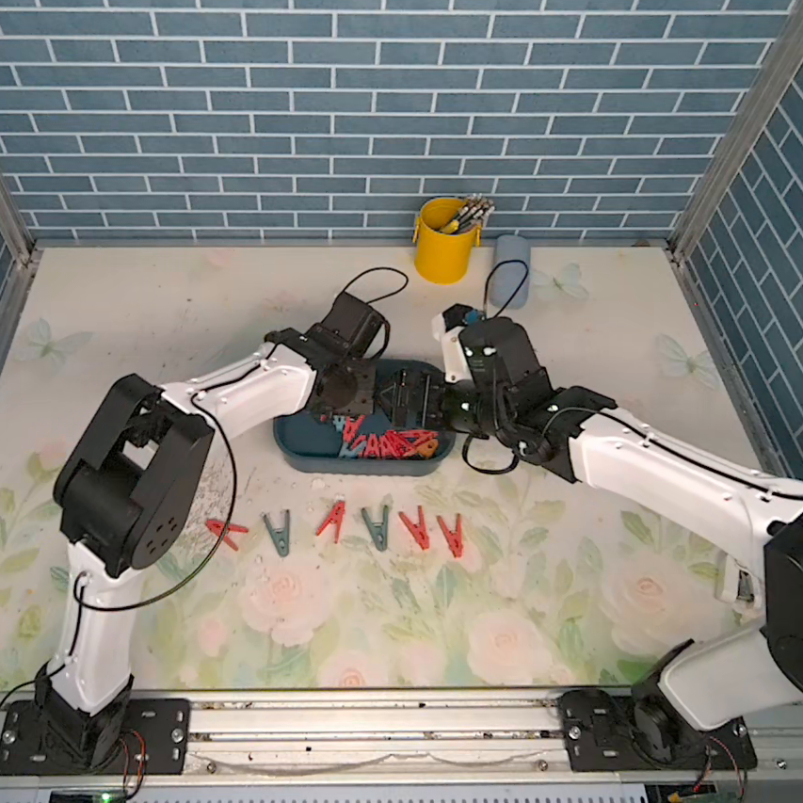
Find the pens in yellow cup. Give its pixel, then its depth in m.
(471, 216), 1.054 m
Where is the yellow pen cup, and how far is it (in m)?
(443, 254), 1.148 m
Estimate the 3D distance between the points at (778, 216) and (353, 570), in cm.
79.1
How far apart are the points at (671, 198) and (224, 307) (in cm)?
79.1
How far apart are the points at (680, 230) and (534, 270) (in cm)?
29.4
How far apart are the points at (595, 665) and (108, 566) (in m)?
0.59
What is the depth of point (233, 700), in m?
0.79
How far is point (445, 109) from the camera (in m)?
1.06
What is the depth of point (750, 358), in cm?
109.3
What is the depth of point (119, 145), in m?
1.10
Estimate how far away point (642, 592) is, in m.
0.86
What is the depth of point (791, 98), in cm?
99.8
